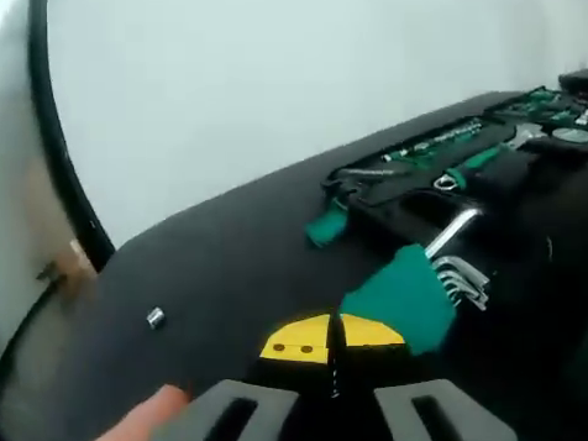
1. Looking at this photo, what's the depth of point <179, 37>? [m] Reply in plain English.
The camera is 0.409 meters from point <179, 37>.
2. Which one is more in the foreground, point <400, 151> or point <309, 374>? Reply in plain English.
Should be point <309, 374>.
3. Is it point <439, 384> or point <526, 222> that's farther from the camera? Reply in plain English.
The more distant is point <526, 222>.
